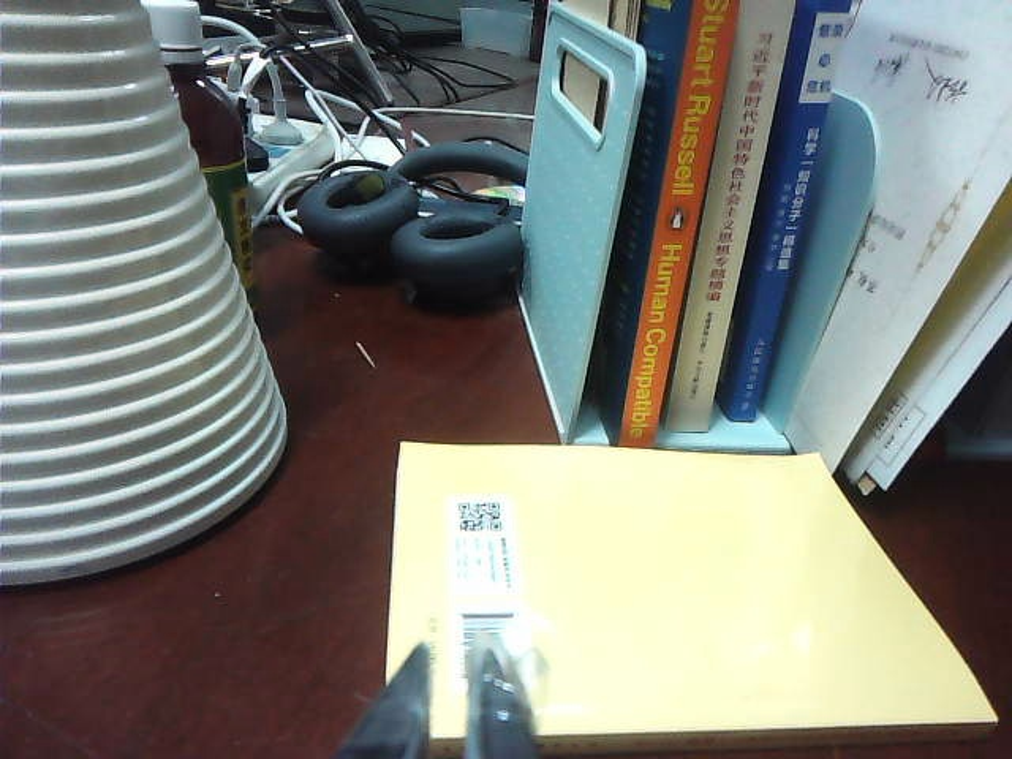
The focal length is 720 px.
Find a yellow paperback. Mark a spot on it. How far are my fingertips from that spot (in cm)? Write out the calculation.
Where the fingertips would meet: at (449, 669), depth: about 9.5 cm
Yellow paperback: at (682, 595), depth: about 25.5 cm
Ahead = object depth - fingertip depth = 25.5 - 9.5 = 16.0 cm
Right of the fingertips: about 6.7 cm
Down from the fingertips: about 3.8 cm
Total distance = sqrt(ahead^2 + right^2 + down^2) = sqrt(16.0^2 + 6.7^2 + 3.8^2) = 17.8 cm
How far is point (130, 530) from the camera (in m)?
0.25
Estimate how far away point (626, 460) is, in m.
0.32
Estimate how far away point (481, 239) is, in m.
0.45
